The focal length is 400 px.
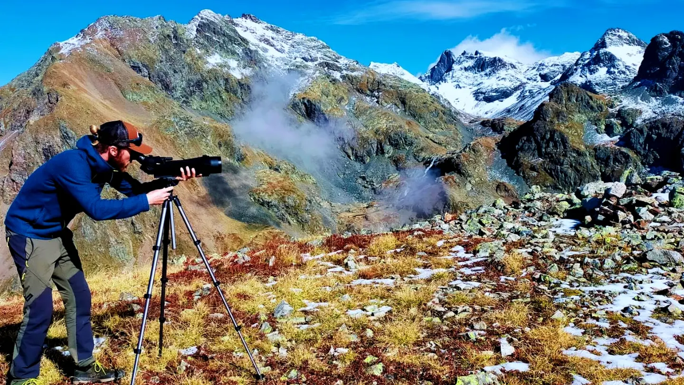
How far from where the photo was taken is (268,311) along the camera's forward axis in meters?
8.64

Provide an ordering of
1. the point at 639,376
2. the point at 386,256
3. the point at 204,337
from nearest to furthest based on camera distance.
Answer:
the point at 639,376, the point at 204,337, the point at 386,256

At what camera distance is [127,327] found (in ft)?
25.8

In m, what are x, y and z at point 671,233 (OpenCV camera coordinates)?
(10.27, 1.27, 12.33)

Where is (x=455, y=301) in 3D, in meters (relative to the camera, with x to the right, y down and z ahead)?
(2.51, 2.40, 8.73)

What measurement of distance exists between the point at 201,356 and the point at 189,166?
329cm

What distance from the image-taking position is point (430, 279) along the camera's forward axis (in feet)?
34.2

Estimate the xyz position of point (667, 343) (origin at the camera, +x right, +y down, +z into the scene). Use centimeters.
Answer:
(540, 250, 656)

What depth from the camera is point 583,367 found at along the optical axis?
5.95 metres

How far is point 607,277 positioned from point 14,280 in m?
91.8

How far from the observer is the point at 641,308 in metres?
7.90

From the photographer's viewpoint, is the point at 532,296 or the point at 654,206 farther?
the point at 654,206

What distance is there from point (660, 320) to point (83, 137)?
10278 mm

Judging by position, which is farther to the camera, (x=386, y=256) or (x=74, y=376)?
(x=386, y=256)

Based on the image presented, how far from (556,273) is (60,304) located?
41.1ft

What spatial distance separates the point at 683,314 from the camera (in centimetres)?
750

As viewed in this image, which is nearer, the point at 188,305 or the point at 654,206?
the point at 188,305

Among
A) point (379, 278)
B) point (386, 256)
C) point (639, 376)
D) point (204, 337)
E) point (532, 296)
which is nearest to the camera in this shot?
point (639, 376)

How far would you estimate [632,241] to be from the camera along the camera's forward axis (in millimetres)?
11789

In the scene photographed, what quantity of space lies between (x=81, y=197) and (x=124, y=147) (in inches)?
34.9

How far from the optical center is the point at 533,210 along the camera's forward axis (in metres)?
17.8

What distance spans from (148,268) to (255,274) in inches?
175

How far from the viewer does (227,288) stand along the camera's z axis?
33.4ft
